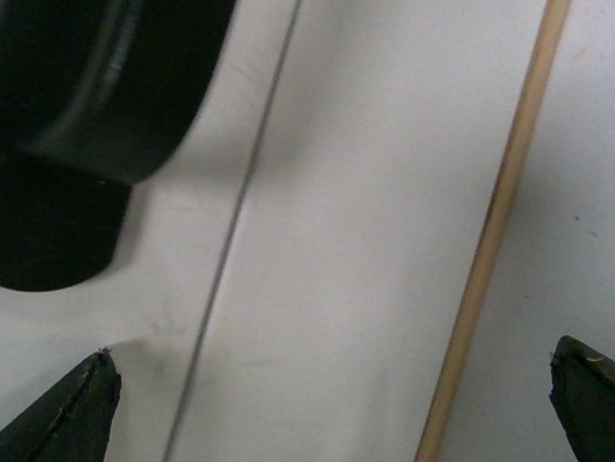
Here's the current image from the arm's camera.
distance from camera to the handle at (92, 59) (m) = 0.06
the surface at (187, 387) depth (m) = 0.11
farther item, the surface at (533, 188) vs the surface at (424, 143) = surface at (533, 188)
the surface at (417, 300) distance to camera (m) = 0.17
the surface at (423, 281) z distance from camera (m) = 0.17
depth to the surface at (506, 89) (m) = 0.18
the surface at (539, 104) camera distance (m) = 0.20
